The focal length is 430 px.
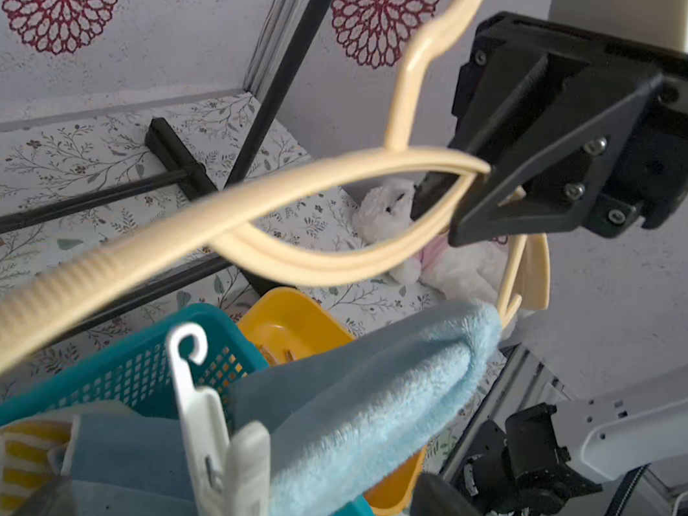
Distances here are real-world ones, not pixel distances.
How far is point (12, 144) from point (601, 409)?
2.459 ft

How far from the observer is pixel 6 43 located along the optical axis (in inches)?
19.54

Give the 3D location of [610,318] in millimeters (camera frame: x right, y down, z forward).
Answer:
(401, 87, 792)

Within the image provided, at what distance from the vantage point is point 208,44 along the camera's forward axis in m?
0.744

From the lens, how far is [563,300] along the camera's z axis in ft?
2.684

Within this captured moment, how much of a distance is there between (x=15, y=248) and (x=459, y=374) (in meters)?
0.489

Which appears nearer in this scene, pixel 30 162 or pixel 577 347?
pixel 30 162

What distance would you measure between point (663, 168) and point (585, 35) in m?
0.057

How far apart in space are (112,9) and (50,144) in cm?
20.9

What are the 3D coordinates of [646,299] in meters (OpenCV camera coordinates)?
(0.431, 0.056, 0.759)

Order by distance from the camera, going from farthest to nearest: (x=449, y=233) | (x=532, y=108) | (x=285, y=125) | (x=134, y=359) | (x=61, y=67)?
(x=285, y=125), (x=61, y=67), (x=134, y=359), (x=532, y=108), (x=449, y=233)

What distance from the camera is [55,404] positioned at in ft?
1.007

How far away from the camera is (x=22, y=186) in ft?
1.614

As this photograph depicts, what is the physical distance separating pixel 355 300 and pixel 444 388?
1.505ft

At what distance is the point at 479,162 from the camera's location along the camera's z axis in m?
0.167

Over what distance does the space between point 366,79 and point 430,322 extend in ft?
2.415

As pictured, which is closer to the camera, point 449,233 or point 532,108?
point 449,233

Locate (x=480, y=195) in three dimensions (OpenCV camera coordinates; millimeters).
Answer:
(46, -21, 169)

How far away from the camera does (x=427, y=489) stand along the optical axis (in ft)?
0.294

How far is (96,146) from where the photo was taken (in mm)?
597

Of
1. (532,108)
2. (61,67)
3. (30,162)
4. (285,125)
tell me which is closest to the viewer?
(532,108)

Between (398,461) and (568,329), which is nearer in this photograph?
(398,461)

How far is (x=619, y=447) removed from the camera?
1.525 ft
